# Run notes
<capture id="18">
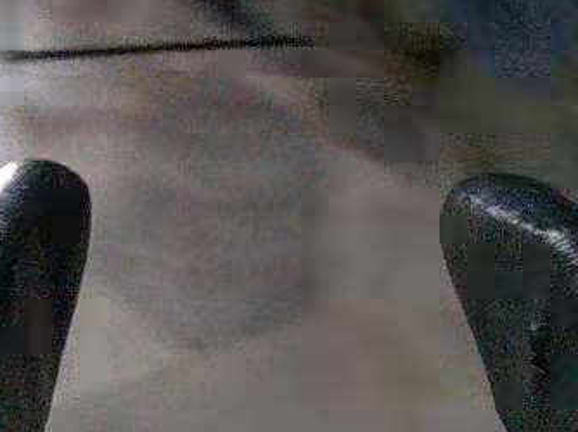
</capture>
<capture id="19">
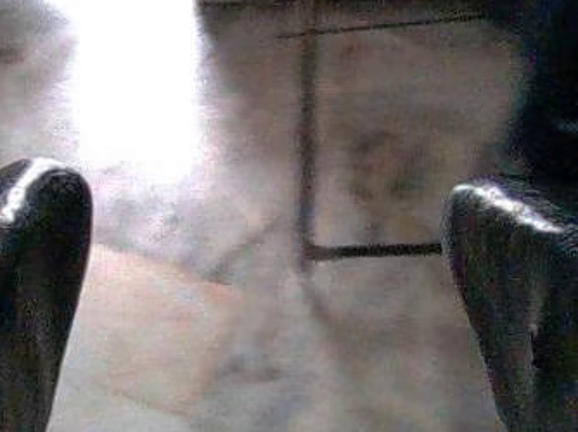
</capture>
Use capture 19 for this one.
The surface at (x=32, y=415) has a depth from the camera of 3 inches.
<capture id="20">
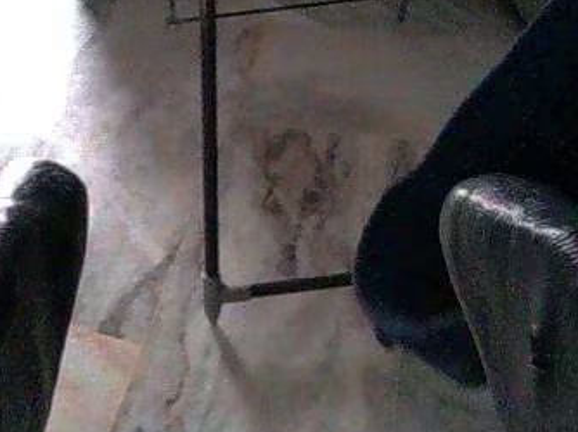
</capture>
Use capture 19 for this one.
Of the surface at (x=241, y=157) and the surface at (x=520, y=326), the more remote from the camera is the surface at (x=241, y=157).
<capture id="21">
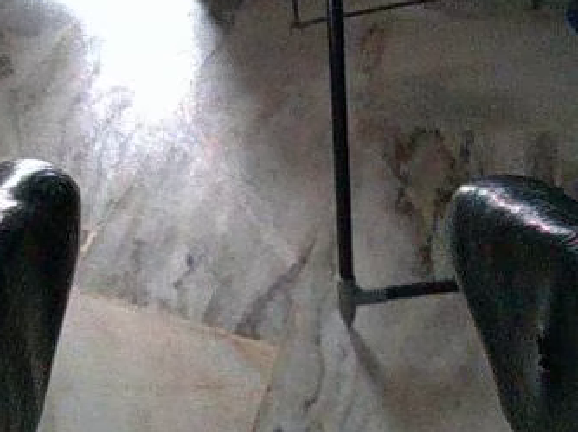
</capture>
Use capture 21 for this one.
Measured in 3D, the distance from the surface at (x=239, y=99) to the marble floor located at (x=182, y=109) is 4 inches.
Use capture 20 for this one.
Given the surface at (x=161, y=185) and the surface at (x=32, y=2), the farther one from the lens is the surface at (x=32, y=2).
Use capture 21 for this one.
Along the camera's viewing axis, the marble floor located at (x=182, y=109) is 45 inches out.
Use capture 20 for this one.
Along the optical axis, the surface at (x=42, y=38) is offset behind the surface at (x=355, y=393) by 13 inches.
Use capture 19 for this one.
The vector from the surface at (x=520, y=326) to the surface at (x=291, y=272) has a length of 36 inches.
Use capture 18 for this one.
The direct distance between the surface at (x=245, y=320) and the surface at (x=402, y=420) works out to 9 inches.
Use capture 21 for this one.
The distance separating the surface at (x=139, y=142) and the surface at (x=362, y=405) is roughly 21 inches.
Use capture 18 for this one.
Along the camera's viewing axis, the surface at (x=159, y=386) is 32 inches out.
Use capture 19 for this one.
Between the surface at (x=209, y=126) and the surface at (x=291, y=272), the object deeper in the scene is the surface at (x=209, y=126).
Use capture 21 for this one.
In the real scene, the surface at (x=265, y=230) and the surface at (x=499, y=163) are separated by 14 inches, point to point.
